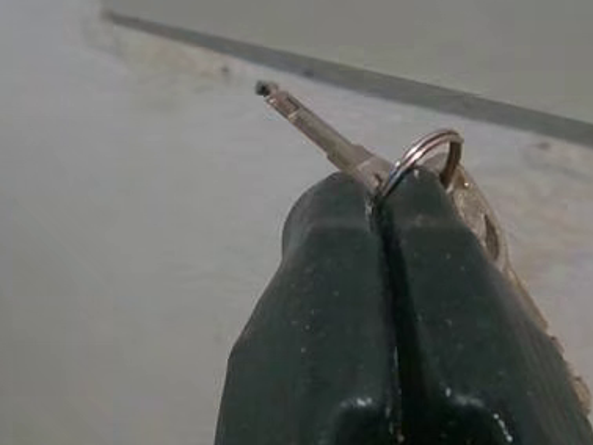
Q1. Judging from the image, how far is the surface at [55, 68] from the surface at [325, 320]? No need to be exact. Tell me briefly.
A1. Estimated: 40 centimeters.

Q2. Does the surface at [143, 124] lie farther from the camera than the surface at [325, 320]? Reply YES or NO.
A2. YES.

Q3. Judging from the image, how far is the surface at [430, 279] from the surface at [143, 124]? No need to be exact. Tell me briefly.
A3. It comes to 34 centimeters.

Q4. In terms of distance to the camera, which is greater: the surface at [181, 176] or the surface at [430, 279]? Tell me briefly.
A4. The surface at [181, 176] is further away.

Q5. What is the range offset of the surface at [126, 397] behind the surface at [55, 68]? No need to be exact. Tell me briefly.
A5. Roughly 11 centimeters.

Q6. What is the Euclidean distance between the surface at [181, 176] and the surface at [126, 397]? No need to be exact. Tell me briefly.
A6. Just about 22 centimeters.

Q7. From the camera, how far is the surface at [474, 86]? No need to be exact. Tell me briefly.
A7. Its depth is about 26 centimeters.

